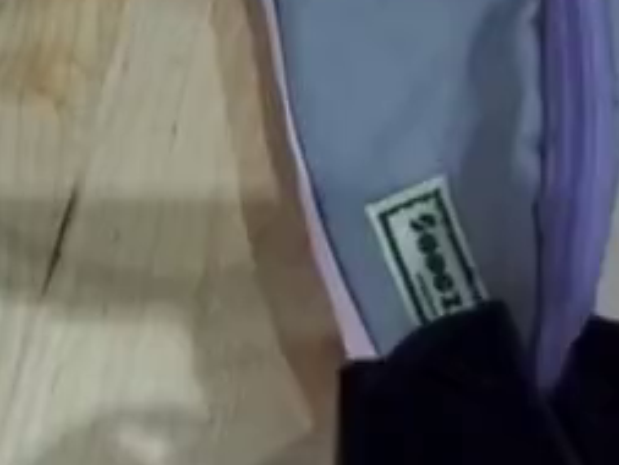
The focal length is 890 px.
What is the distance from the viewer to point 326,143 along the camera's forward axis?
0.21 meters

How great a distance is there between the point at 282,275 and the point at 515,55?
0.10 m

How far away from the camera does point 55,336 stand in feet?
0.81

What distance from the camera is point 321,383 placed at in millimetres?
257

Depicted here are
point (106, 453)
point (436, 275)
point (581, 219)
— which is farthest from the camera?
point (106, 453)

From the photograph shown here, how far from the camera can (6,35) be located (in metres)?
0.26

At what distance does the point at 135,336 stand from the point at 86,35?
0.289 ft

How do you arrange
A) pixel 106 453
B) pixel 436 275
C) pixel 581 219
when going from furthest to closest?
pixel 106 453 → pixel 436 275 → pixel 581 219

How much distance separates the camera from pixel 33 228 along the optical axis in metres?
0.25

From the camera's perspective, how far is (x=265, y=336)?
257mm

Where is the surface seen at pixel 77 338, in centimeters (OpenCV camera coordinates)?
(-6.5, 3.0, 24.8)

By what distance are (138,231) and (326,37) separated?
0.08 metres

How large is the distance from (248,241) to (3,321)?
0.07m

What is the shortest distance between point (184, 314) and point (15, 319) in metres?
0.05

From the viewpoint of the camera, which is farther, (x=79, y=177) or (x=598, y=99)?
(x=79, y=177)

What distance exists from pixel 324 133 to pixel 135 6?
0.09 m

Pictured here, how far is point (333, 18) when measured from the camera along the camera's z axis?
0.21 m

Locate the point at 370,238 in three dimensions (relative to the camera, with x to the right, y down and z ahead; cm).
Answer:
(1.4, 0.2, 21.0)

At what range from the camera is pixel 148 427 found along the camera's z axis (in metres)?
0.25

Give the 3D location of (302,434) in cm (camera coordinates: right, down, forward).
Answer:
(-0.2, 5.8, 25.4)

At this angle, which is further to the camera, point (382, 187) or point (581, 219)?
point (382, 187)

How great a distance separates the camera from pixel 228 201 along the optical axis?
10.25 inches

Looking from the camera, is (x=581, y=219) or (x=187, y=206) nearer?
(x=581, y=219)
